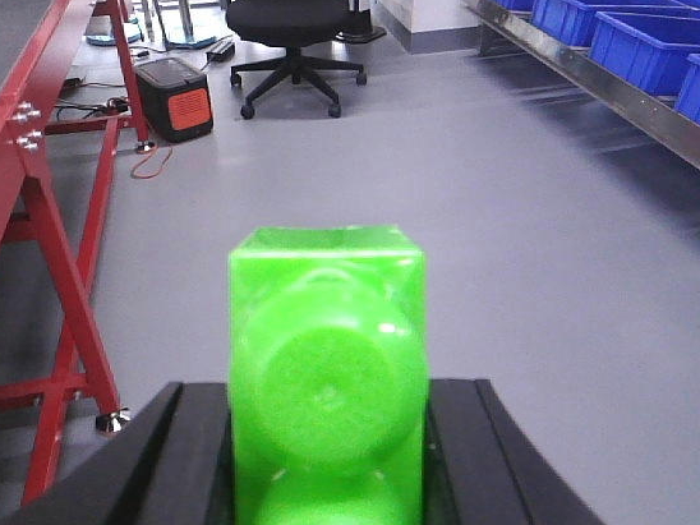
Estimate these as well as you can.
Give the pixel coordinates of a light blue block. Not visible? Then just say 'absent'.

absent

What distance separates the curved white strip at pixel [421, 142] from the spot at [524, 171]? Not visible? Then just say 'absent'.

absent

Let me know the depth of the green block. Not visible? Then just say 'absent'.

About 0.09 meters.

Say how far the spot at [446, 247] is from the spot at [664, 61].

About 0.84 meters.

